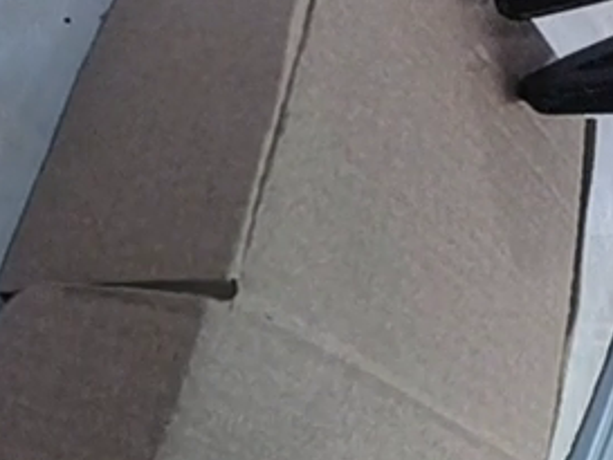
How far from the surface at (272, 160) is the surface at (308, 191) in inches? 0.3 inches
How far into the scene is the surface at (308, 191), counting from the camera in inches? 4.6 inches
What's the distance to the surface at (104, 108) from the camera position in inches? 5.6 inches
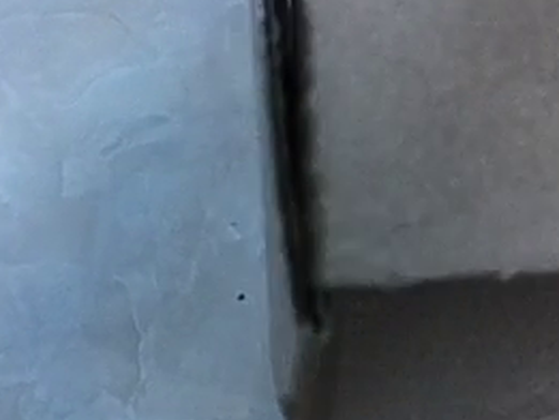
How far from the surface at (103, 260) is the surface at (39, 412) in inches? 1.4 inches
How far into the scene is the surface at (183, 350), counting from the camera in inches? 5.9 inches
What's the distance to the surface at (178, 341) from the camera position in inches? 5.9 inches
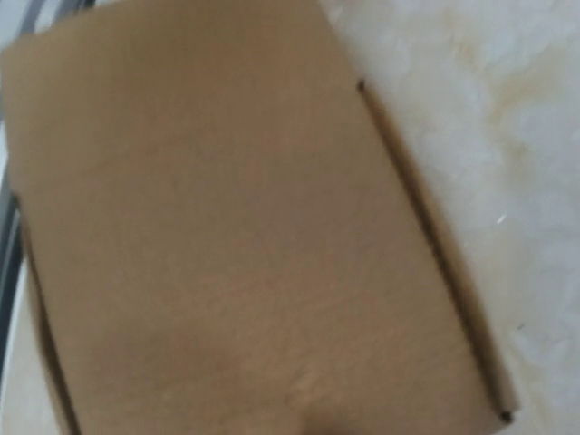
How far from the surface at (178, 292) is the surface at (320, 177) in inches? 1.9 inches
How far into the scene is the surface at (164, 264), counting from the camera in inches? 4.6 inches
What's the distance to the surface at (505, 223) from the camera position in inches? 7.1 inches
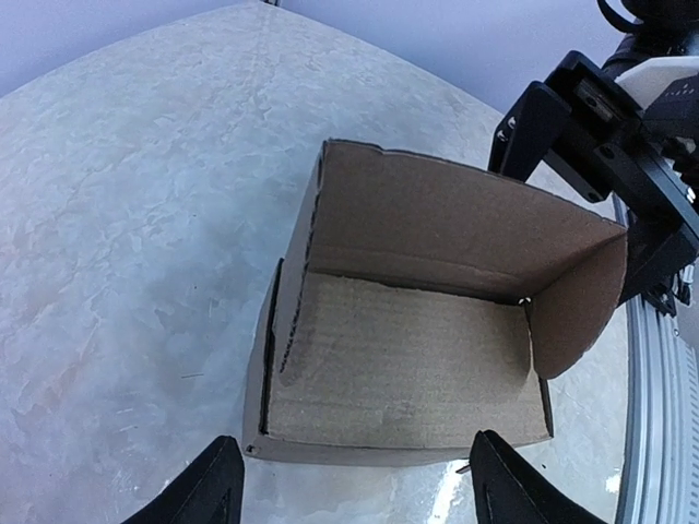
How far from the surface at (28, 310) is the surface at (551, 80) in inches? 12.4 inches
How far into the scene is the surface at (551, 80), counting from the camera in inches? 5.8 inches
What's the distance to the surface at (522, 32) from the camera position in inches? 19.7 inches
